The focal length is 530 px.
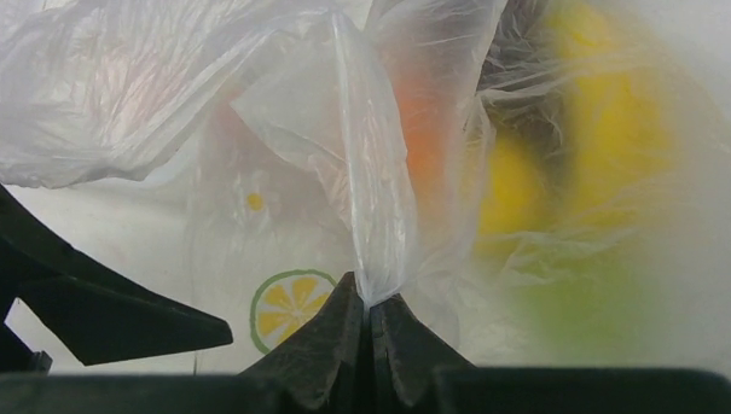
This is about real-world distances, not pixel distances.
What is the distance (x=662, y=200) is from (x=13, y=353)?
0.361 meters

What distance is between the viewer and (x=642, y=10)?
34.2 cm

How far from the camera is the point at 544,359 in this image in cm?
33.1

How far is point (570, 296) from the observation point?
0.332 meters

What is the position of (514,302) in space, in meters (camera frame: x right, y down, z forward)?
(0.098, 0.063, 0.341)

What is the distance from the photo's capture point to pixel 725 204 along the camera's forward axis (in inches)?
12.26

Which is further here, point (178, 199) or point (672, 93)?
point (178, 199)

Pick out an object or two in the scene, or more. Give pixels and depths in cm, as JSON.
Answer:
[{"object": "bag", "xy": [361, 168], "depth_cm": 14.5}]

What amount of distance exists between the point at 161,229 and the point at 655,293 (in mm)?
376

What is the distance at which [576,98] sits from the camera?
13.62 inches

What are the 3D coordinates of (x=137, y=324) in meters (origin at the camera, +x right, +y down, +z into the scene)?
(-0.106, 0.055, 0.244)

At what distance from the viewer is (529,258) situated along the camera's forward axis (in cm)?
34.1

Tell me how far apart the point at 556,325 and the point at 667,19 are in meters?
0.211

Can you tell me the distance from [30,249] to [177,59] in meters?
0.106

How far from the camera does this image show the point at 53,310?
0.764ft

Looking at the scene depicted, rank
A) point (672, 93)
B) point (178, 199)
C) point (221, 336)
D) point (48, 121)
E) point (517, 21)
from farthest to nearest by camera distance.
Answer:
point (178, 199) → point (517, 21) → point (672, 93) → point (221, 336) → point (48, 121)

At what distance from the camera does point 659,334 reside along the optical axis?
31.3 cm

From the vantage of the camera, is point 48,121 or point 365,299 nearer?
point 365,299
